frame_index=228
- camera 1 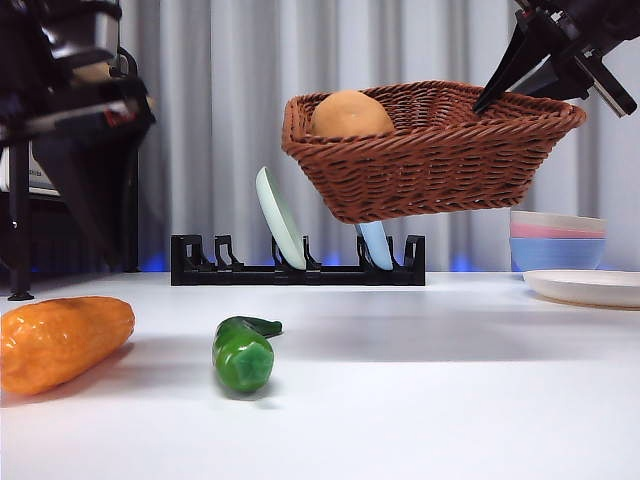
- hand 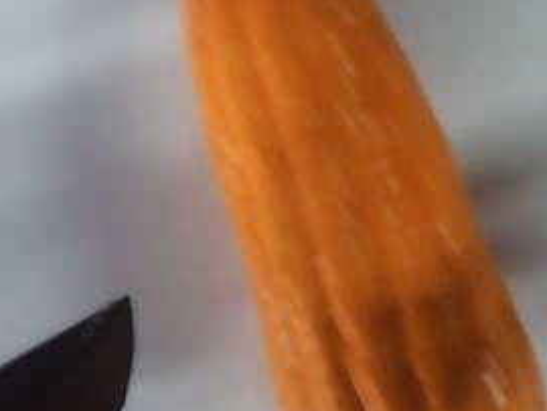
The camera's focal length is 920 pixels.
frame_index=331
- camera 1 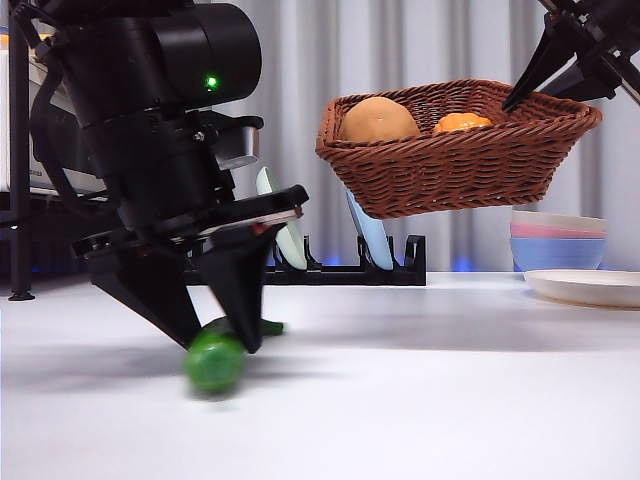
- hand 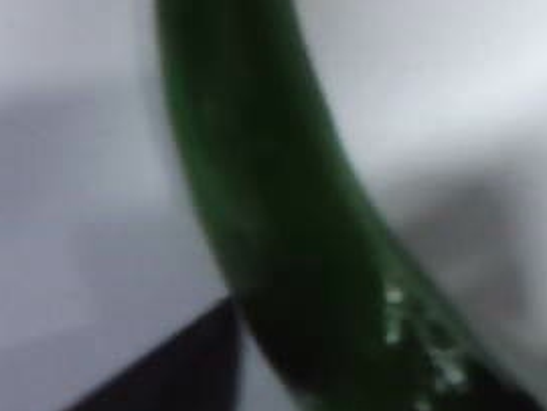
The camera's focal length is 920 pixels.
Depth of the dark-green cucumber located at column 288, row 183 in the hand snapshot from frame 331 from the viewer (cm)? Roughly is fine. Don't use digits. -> Eleven centimetres
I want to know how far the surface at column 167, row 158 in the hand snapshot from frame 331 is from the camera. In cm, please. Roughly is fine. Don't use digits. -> Fifteen centimetres
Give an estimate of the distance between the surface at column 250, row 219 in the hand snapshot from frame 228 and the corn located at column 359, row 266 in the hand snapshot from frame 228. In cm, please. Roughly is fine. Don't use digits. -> Two centimetres
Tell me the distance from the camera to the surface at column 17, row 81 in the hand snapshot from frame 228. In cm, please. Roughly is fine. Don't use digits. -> Twenty-two centimetres
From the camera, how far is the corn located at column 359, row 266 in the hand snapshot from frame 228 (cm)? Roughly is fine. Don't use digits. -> Fifteen centimetres
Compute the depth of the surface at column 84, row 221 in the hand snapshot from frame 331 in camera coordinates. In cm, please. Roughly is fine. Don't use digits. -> Fifteen centimetres
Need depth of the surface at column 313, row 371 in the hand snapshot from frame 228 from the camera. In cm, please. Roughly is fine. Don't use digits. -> Sixteen centimetres
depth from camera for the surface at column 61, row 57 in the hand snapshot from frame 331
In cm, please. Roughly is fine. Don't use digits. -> Fifteen centimetres
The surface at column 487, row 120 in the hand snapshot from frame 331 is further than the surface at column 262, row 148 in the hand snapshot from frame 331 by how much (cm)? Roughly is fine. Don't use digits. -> Three centimetres
